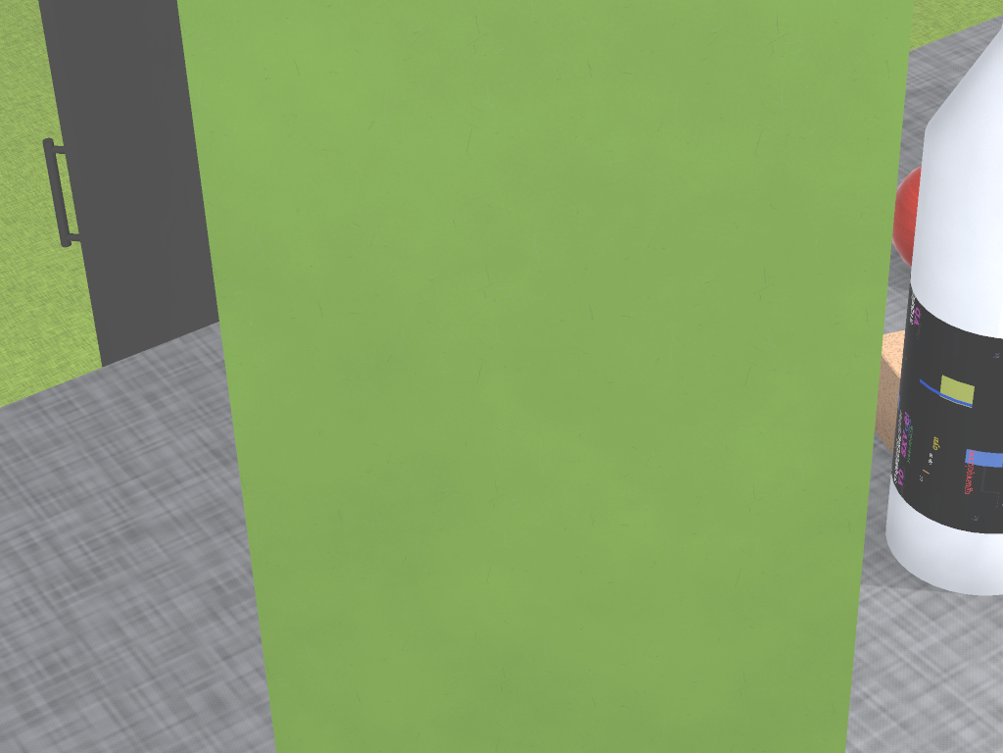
point (x=755, y=749)-point (x=397, y=18) closer to camera = point (x=397, y=18)
measured distance point (x=397, y=18) to point (x=897, y=359) = 574 mm
point (x=688, y=363) observed depth = 688 mm
point (x=148, y=527) or point (x=64, y=228) in front = point (x=148, y=527)
3D distance between point (x=64, y=228) and point (x=148, y=527) = 1187 mm
point (x=897, y=359) z-depth = 1134 mm
